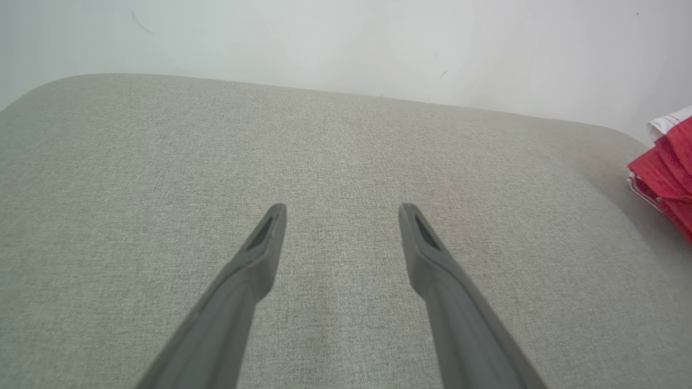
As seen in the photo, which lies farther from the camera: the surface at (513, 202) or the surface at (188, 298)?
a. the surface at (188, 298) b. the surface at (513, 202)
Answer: b
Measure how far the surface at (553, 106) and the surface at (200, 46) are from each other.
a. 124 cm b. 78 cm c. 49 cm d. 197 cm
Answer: b
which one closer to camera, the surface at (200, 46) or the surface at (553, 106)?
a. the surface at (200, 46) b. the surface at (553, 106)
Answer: a
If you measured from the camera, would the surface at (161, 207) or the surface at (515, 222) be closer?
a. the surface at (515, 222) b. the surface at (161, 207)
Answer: b
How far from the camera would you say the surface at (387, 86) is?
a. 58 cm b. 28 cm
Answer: a
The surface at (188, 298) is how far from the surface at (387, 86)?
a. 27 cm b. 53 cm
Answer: b
